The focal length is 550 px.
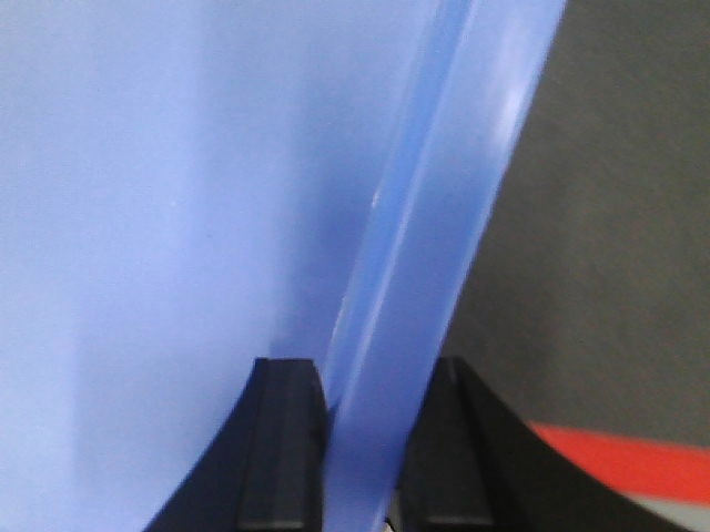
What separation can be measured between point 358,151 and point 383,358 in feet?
0.196

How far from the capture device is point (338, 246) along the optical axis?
141 millimetres

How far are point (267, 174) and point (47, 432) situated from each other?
92 mm

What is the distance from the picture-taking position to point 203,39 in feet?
0.430

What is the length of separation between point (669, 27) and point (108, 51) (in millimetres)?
325

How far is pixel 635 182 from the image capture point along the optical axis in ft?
1.030

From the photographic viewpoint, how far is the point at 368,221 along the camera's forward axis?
13.9 centimetres

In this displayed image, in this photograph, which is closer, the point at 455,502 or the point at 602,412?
the point at 455,502

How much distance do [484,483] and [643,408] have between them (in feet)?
0.720

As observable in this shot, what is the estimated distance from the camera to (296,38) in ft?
0.433

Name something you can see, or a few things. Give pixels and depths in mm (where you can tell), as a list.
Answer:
- tray floor (155,188): 138 mm
- red strip (621,458)

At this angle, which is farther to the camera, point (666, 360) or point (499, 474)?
point (666, 360)

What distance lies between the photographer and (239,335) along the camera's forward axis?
0.146 meters

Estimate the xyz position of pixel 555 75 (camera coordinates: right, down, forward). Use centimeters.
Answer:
(12.0, -10.2, 33.0)

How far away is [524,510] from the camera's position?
0.064 meters

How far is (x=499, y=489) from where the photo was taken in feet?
0.233

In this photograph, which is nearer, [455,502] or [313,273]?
[455,502]

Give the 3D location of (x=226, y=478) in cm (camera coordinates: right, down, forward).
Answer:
(-1.7, 3.1, 7.4)
